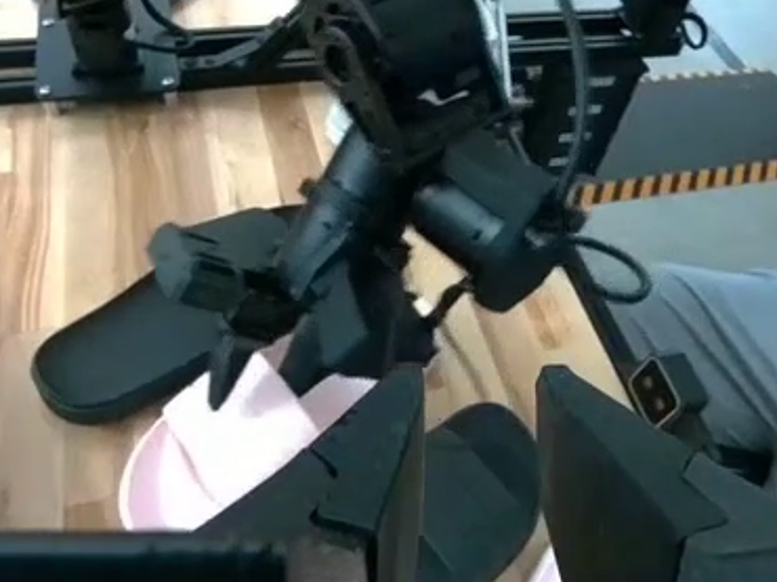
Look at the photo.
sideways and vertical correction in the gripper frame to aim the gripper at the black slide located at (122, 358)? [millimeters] 220 mm to the left / 152 mm down
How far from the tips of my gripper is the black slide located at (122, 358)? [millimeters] about 417 mm
